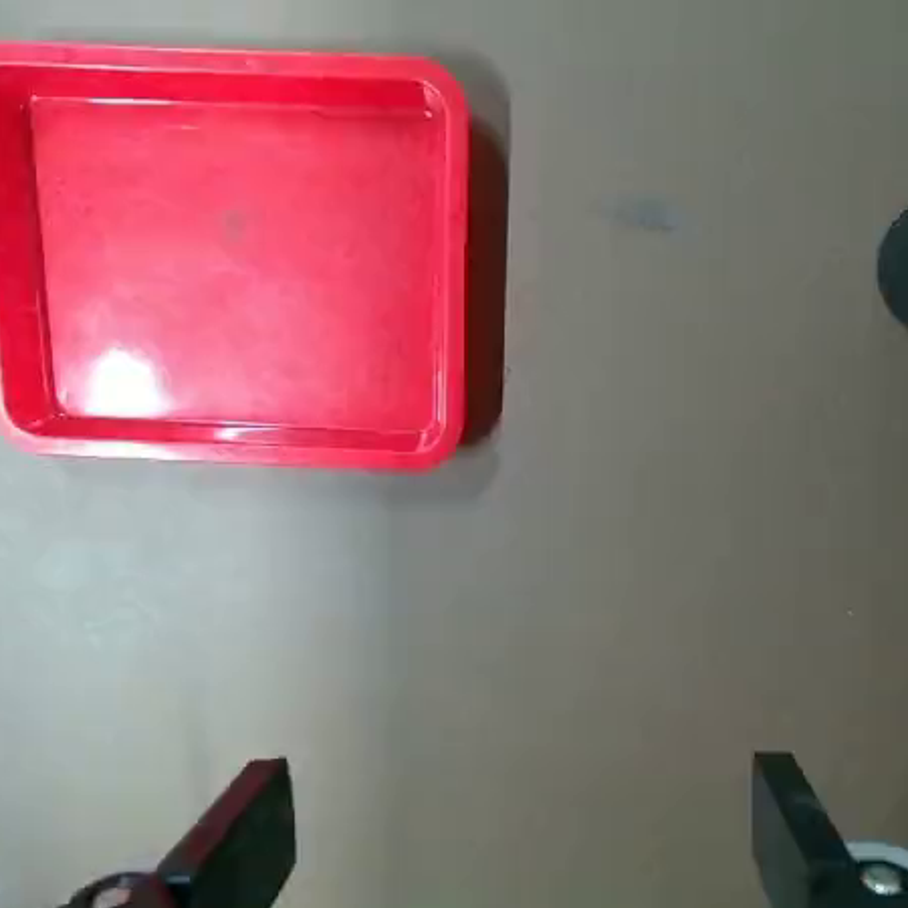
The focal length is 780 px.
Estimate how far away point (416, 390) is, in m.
0.554
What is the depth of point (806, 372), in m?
0.546
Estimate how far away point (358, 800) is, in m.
0.621
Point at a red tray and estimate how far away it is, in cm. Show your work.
Position in the image: (216, 237)
Edge pixels: (201, 460), (216, 52)
Span in the image = √((216 − 201)² + (460 − 52)²) = 408 px
True span ≈ 26.1 cm
Depth = focal length × true span ÷ span in the image = 780 × 26.1 ÷ 408 = 49.9 cm
